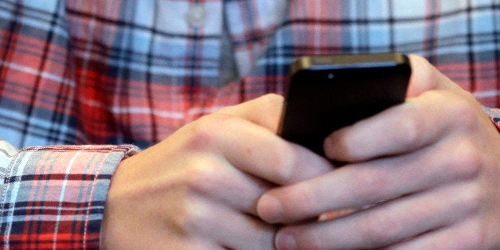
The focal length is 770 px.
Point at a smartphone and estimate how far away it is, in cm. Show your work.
Pixel: (339, 94)
Edge pixels: (280, 121), (408, 62)
Size in the image = √((408 - 280)² + (121 - 62)²) = 141 px
Real size ≈ 6.6 cm
Distance from the camera = focal length × real size / size in the image = 770 × 6.6 / 141 = 36.0 cm
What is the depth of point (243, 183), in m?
0.401
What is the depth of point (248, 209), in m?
0.408
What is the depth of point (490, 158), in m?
0.419
